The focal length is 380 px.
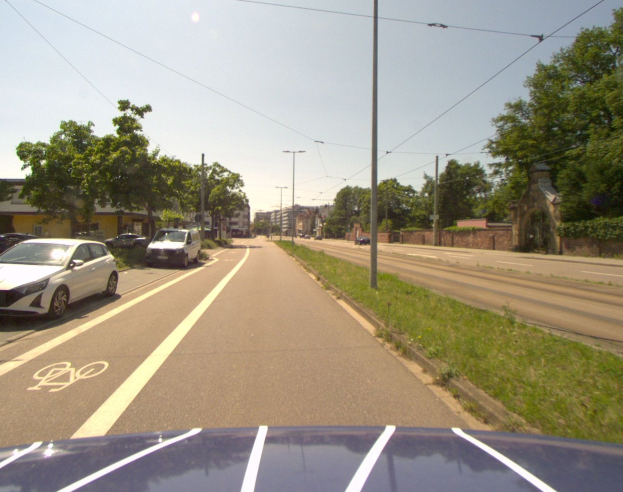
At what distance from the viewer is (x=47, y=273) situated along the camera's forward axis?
6.65 metres

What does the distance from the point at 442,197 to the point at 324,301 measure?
171 ft

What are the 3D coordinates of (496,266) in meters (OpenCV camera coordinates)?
(9.05, 1.03, 20.51)

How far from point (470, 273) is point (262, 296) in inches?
412

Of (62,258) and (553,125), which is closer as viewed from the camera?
(62,258)

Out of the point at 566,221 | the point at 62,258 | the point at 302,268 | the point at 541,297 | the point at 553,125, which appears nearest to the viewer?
the point at 62,258

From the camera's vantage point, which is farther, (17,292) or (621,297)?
(621,297)

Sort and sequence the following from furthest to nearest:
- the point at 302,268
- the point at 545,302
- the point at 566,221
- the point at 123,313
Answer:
the point at 566,221 > the point at 302,268 > the point at 545,302 > the point at 123,313

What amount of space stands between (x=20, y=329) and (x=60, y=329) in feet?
2.09

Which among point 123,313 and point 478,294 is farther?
point 478,294

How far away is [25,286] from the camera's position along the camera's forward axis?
6.04 m

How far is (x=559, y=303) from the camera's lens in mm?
9849

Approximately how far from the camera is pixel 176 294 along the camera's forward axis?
1036cm

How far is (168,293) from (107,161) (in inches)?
468

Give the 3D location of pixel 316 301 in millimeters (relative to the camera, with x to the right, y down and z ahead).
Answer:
(9, 1294, 8915)

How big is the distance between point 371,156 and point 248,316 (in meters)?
4.92

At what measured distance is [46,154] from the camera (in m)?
23.2

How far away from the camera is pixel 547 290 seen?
40.3 feet

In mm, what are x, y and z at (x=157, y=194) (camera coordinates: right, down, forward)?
(-9815, -3222, 22482)

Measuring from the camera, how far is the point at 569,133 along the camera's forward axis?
122 feet

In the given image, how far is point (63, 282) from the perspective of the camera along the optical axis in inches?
265

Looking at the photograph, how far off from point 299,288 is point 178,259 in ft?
27.2

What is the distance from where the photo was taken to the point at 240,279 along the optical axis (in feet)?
45.8
